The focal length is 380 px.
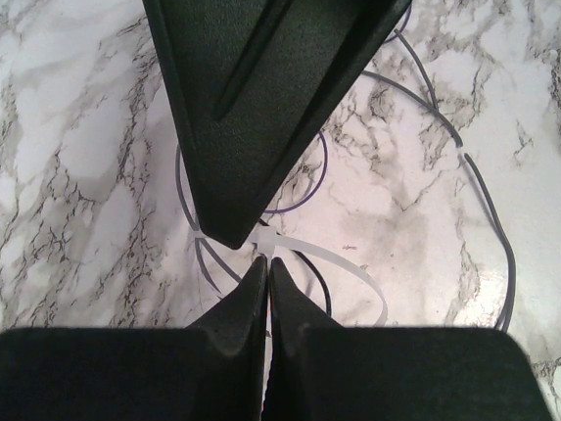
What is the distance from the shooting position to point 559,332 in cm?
21.3

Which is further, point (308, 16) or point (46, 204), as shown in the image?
point (46, 204)

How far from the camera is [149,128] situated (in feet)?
0.88

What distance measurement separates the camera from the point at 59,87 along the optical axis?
284mm

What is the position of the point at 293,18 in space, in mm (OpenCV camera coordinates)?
(3, -48, 95)

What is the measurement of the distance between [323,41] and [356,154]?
163 mm

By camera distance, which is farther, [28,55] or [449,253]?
[28,55]

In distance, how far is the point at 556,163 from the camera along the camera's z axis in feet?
0.81

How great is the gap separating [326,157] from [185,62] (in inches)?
6.67

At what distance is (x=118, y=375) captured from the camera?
31 mm

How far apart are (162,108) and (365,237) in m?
0.17

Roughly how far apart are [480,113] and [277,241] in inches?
6.46

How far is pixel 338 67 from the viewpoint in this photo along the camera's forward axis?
3.80 inches

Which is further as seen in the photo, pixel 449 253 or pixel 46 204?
pixel 46 204

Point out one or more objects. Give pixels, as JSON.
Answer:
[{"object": "white zip tie", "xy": [268, 244]}]

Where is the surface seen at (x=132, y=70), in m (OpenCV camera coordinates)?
(-0.111, -0.106, 0.287)

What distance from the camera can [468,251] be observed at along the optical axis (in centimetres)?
23.1

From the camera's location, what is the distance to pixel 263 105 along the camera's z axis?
0.10 meters
